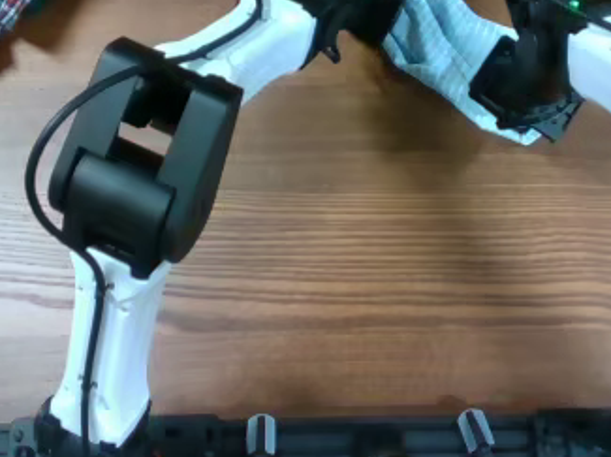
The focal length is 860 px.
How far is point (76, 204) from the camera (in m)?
0.547
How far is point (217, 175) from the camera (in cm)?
56.3
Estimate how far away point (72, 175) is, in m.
0.547
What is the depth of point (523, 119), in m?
0.824
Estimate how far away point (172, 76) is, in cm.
55.9
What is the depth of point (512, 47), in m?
0.841
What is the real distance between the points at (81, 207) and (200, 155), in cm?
8.7
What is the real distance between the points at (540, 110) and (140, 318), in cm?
40.9
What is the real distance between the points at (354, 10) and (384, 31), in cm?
5.8
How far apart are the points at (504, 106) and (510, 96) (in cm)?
1.4
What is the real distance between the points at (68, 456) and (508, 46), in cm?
53.5
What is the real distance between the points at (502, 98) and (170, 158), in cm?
39.5
